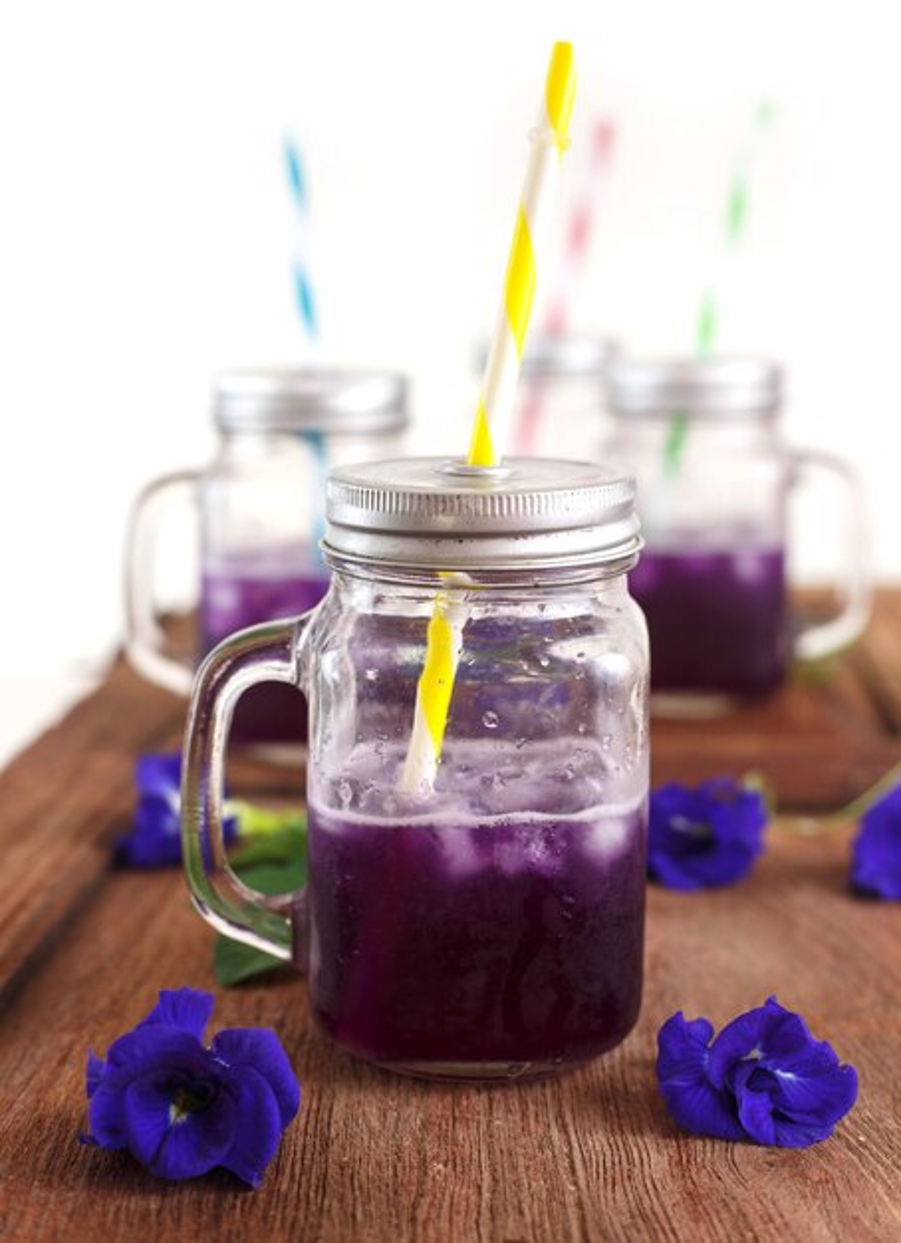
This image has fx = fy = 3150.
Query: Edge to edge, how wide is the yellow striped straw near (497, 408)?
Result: 0.7cm
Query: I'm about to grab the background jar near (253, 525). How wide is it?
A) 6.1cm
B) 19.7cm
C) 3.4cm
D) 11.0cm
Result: A
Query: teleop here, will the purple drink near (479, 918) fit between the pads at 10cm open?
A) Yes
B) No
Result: A
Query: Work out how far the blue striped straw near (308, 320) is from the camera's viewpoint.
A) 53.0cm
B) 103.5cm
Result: B
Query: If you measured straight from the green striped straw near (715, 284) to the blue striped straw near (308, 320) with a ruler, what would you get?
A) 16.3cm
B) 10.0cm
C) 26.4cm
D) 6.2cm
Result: A
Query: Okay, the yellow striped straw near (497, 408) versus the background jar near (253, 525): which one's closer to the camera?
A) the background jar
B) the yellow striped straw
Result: B
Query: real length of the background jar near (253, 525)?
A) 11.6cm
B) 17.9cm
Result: A
